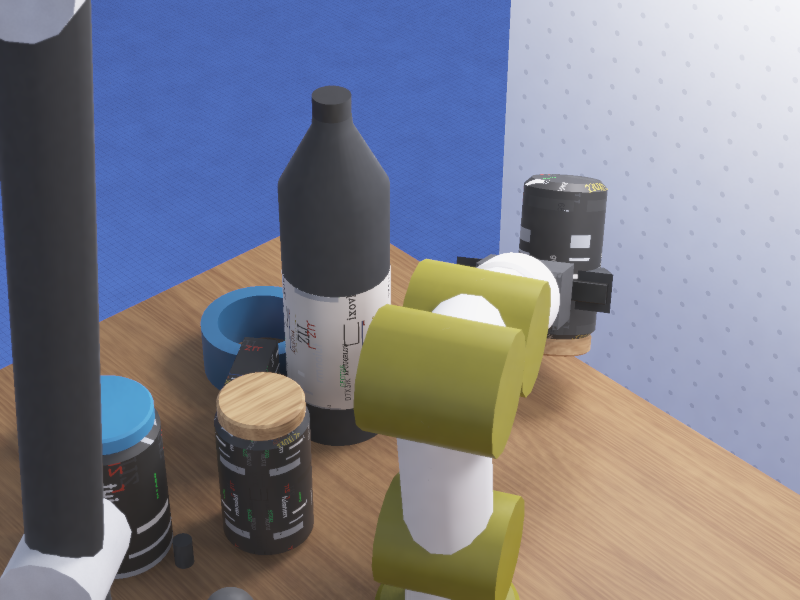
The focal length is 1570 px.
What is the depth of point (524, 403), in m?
1.376
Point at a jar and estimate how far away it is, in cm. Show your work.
Location: (264, 463)
Edges: (259, 372), (268, 554)
Span in the image = √((268 - 259)² + (554 - 372)²) = 182 px
Actual span ≈ 14.3 cm
Depth = focal length × actual span / span in the image = 1570 × 14.3 / 182 = 123.4 cm
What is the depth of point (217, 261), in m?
2.908
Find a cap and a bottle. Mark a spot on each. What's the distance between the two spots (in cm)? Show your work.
Cap: at (183, 550), depth ≈ 120.1 cm
Bottle: at (332, 262), depth ≈ 121.9 cm
Difference in the image plane ≈ 24.8 cm
Depth difference = 121.9 - 120.1 = 1.8 cm
Straight-line distance = √(difference in the image plane² + depth difference²) = √(24.8² + 1.8²) = 24.9 cm
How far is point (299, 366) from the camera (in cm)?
129.5
